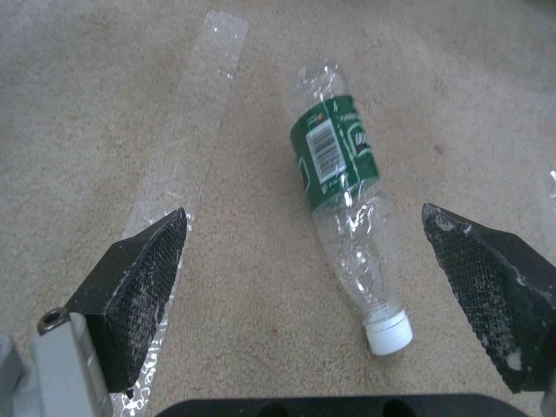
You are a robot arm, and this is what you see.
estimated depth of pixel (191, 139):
258 millimetres.
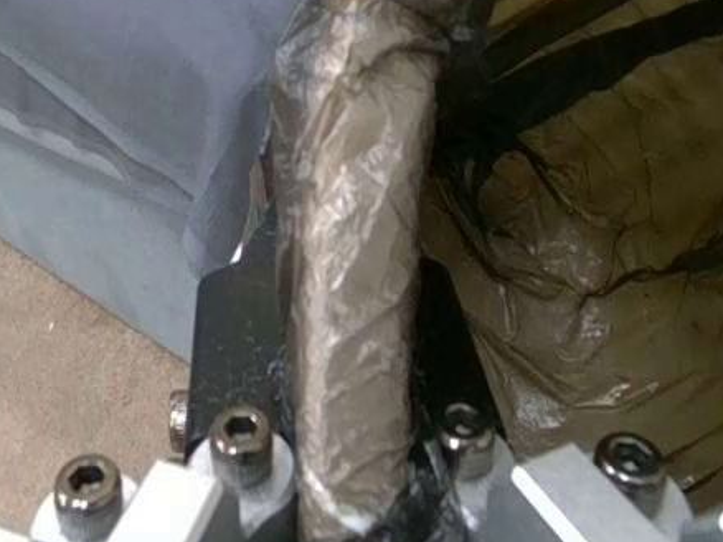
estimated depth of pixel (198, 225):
442 millimetres.
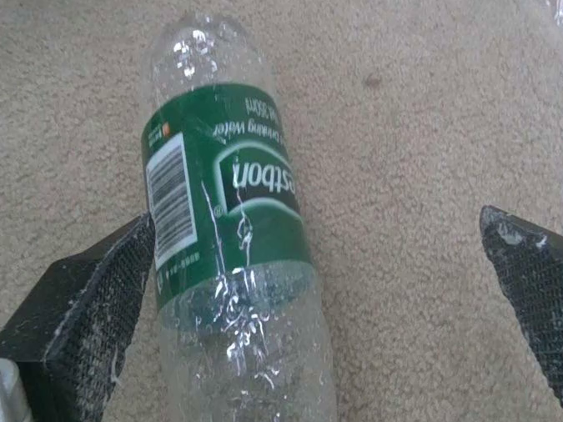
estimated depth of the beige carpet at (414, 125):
241 millimetres.
